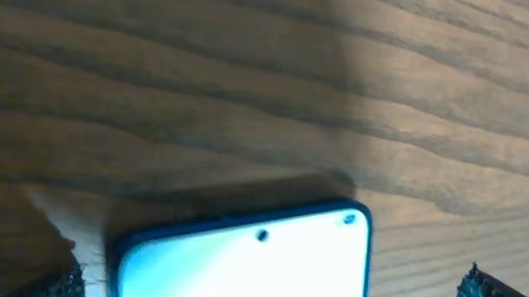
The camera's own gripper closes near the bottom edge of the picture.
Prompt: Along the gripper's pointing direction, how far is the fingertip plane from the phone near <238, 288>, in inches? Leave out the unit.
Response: 0.5

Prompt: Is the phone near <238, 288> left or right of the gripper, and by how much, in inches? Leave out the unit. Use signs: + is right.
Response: -0.3

